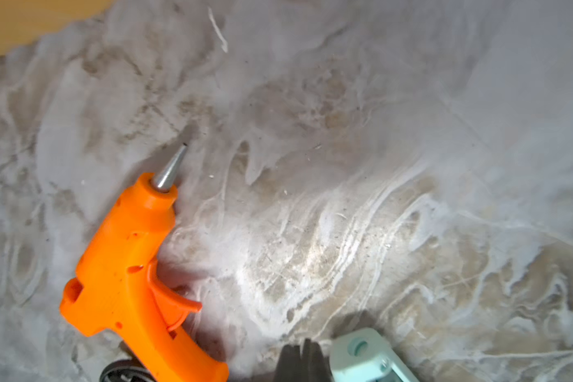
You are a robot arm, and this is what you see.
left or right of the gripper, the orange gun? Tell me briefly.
Hmm, left.
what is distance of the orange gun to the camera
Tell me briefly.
Roughly 146 mm.
